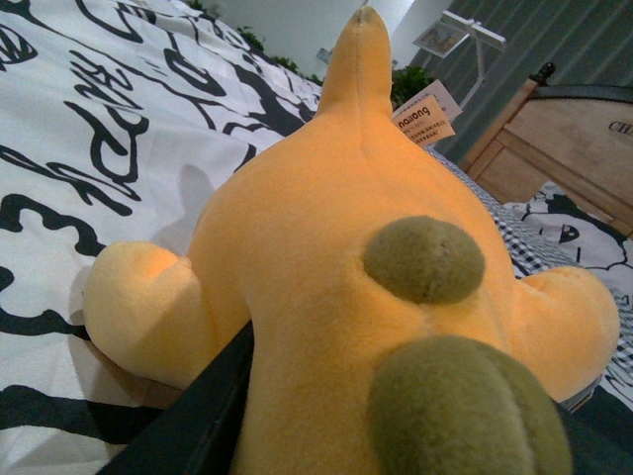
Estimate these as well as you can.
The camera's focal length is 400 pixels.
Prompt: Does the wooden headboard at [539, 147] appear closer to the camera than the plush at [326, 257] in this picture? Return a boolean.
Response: False

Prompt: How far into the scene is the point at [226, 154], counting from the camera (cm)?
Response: 32.7cm.

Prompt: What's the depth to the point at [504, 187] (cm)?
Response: 177.1cm.

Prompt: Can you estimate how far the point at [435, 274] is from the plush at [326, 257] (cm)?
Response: 2.0cm.

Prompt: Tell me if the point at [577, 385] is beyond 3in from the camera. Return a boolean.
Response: True

